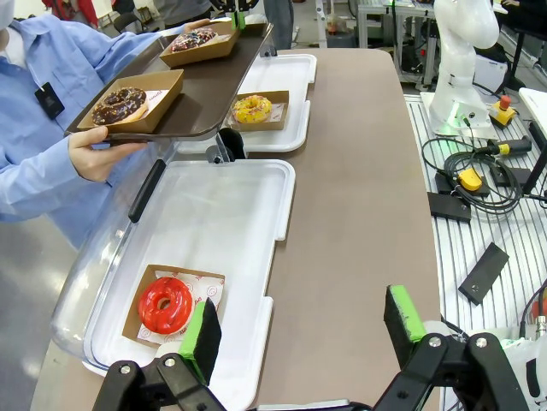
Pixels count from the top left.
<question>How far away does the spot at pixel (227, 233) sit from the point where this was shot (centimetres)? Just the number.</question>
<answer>52.0</answer>
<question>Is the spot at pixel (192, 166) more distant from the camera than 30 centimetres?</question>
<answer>yes</answer>
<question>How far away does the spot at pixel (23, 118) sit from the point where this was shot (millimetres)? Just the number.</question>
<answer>457</answer>
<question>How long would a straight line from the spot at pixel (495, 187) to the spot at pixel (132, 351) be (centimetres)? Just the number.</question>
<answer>96.2</answer>
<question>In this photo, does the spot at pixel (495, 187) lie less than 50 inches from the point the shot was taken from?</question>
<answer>yes</answer>
